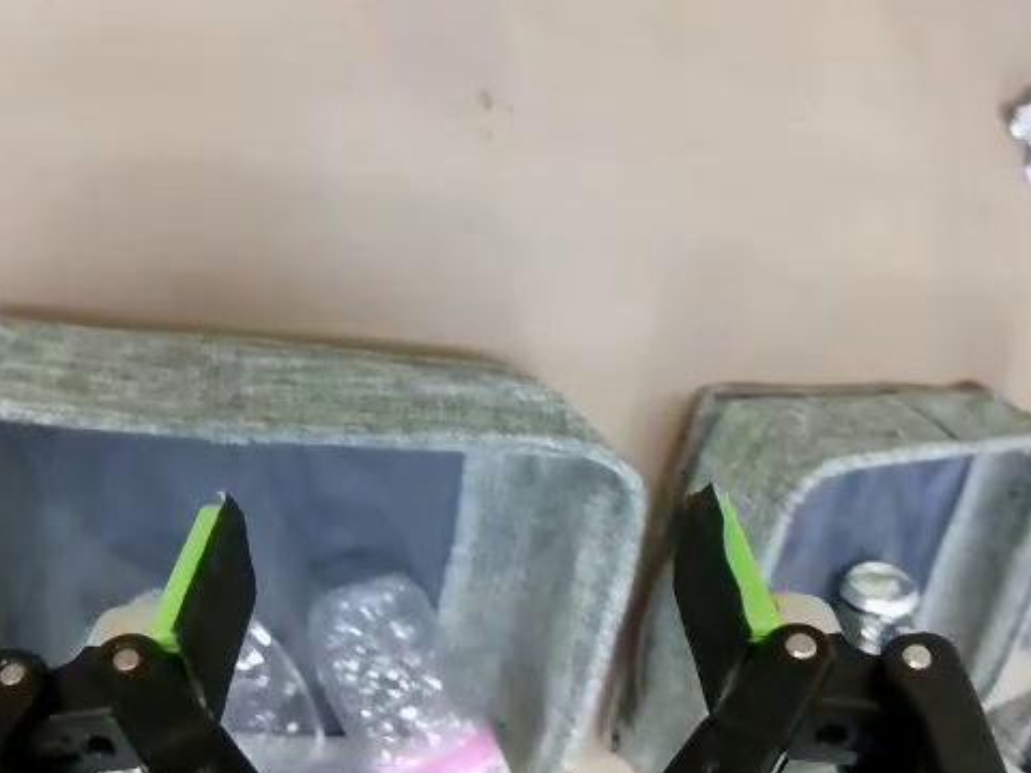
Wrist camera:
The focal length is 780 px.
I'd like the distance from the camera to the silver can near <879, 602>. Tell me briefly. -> I'd say 36.8 cm.
